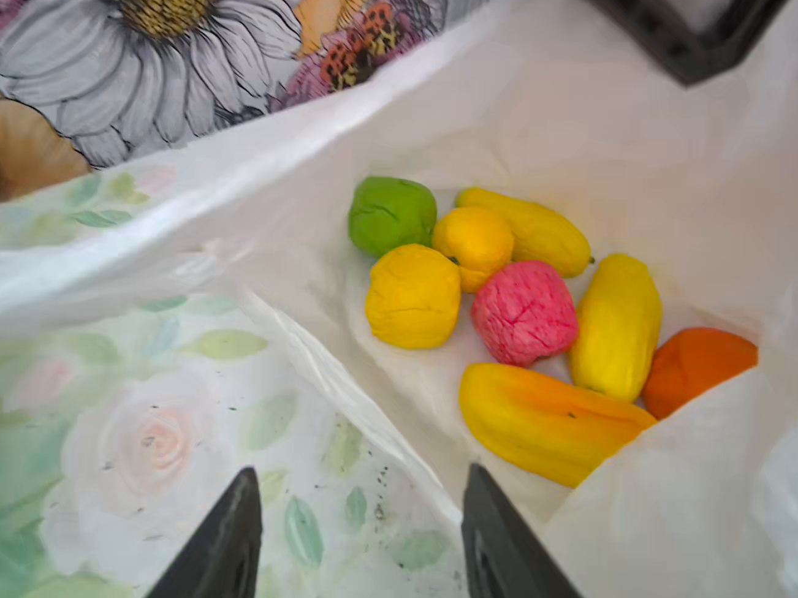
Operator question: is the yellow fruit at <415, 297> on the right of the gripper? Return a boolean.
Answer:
true
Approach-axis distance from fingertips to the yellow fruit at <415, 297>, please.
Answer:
I'd say 0.174 m.
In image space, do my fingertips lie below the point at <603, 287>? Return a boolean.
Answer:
True.
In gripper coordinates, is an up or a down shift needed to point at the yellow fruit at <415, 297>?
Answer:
It's down.
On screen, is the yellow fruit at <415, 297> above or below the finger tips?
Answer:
The yellow fruit at <415, 297> appears above the finger tips in the photo.
